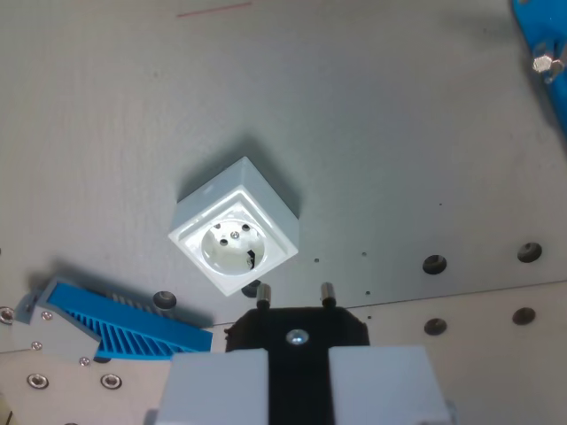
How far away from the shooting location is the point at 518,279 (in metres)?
0.421

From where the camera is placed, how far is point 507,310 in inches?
17.15

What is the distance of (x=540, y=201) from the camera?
0.387 metres

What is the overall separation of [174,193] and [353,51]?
15.5 centimetres

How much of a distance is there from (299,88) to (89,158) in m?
0.150

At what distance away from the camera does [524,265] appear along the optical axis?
1.359 ft

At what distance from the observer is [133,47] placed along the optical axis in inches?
12.89

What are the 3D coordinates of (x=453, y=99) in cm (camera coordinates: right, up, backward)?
(10.6, 7.7, -34.9)

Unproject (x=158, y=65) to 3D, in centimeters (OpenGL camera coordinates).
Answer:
(-8.2, 9.6, -33.3)

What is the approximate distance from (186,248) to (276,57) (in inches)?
5.26

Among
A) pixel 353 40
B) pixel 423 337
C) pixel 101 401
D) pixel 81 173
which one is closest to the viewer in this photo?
pixel 353 40

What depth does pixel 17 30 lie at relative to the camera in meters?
0.322

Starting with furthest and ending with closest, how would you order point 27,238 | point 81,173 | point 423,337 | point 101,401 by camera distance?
point 101,401 → point 423,337 → point 27,238 → point 81,173

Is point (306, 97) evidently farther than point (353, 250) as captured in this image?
No

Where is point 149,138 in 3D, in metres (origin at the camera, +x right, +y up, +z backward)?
(-0.094, 0.054, -0.357)

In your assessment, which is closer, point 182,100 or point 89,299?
point 182,100

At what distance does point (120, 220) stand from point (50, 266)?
7.2 cm

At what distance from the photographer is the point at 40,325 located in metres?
0.383

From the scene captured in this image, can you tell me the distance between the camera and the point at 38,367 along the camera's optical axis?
458 mm

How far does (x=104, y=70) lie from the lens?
13.16 inches

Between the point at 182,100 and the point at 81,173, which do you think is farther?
the point at 81,173

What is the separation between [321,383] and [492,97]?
29.6 centimetres

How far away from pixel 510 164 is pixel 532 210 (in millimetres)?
43
